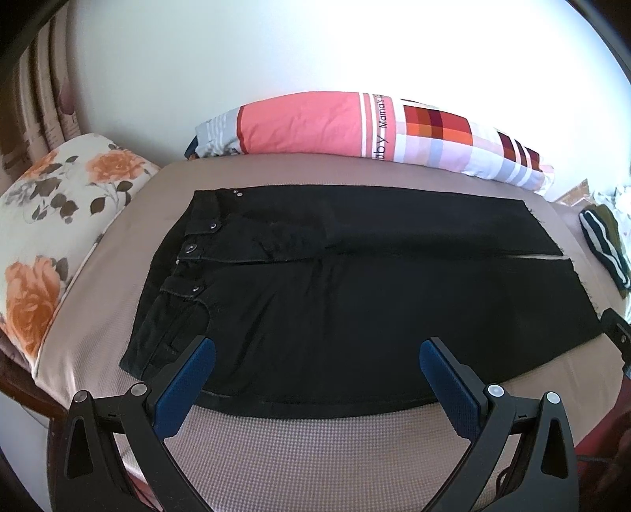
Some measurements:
<question>hey which is further back, the surface at [431, 212] or the tan cover at [316, 453]
Use a full sentence.</question>
<answer>Of the surface at [431, 212] and the tan cover at [316, 453], the camera is farther from the surface at [431, 212].</answer>
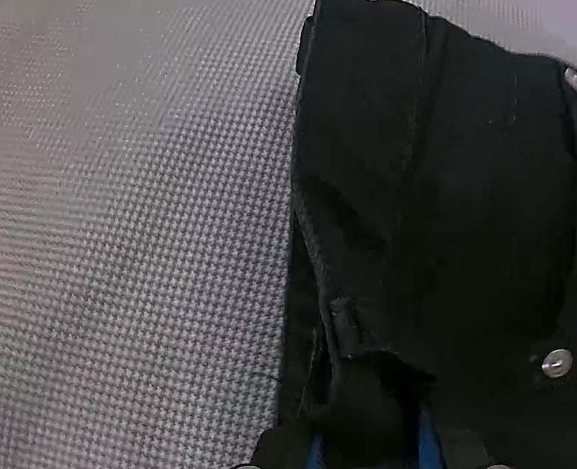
<question>hey which is further back, the surface at [430, 34] or the surface at [554, 350]
Use a full sentence.</question>
<answer>Of the surface at [430, 34] and the surface at [554, 350], the camera is farther from the surface at [430, 34].</answer>
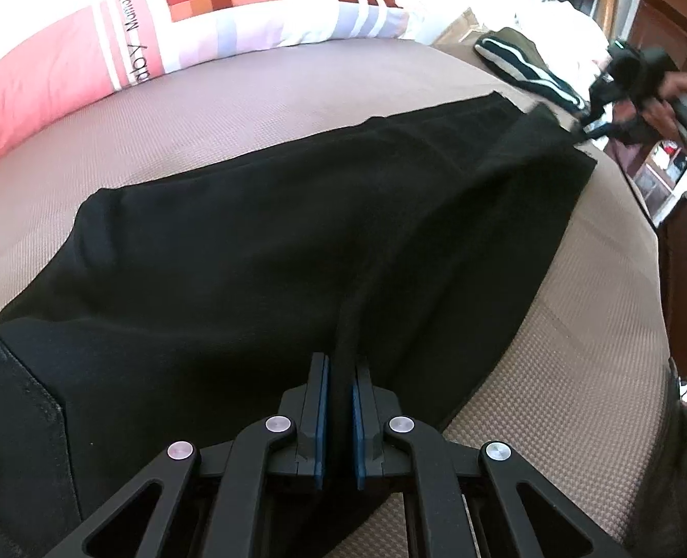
<question>hey which is further back, the tan mattress at [233, 92] or the dark striped garment at [521, 61]
Use a full sentence.</question>
<answer>Of the tan mattress at [233, 92] and the dark striped garment at [521, 61], the camera is farther from the dark striped garment.</answer>
